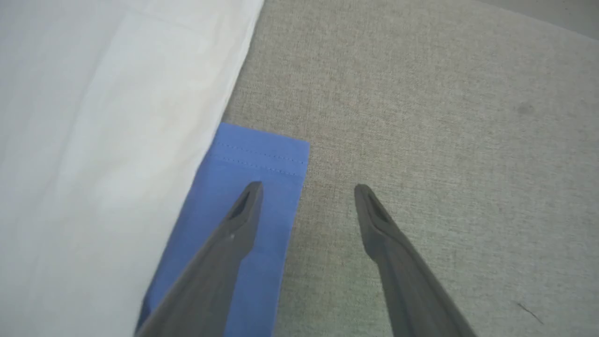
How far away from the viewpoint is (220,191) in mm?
112

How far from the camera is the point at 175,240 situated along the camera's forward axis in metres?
0.106

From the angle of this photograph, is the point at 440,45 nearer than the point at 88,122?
No

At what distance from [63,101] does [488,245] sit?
0.236 metres

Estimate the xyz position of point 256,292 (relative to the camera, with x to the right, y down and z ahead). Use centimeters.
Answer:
(-2.0, 5.7, 10.4)

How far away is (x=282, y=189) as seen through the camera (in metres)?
0.114

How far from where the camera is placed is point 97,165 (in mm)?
112

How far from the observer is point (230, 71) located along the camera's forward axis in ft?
0.406

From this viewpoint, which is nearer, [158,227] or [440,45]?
[158,227]

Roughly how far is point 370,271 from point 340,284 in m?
0.016

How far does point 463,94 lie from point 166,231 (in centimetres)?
17.5

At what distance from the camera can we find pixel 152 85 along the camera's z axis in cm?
12.0

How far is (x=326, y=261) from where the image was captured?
0.110 metres

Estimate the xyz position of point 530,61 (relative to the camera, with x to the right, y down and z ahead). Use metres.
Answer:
(0.150, -0.069, 0.142)

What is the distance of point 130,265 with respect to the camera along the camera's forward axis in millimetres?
103

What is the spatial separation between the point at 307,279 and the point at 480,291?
8.8 centimetres

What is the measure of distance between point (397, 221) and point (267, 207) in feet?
0.212

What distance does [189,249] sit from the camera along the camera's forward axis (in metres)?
0.105

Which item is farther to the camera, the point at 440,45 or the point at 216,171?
the point at 440,45

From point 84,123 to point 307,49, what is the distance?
0.125 m

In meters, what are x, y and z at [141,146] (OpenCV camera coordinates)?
(-0.080, -0.011, 0.115)
